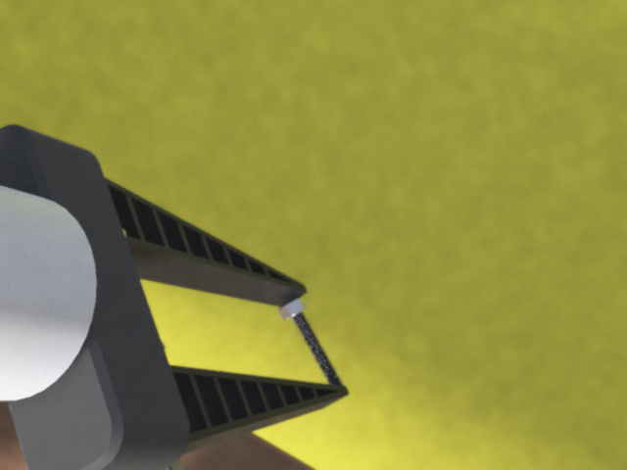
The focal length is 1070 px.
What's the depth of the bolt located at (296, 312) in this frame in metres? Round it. roughly 0.39 m
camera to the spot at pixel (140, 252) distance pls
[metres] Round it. roughly 0.31 m
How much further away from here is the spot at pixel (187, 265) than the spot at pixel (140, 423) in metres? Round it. roughly 0.08 m
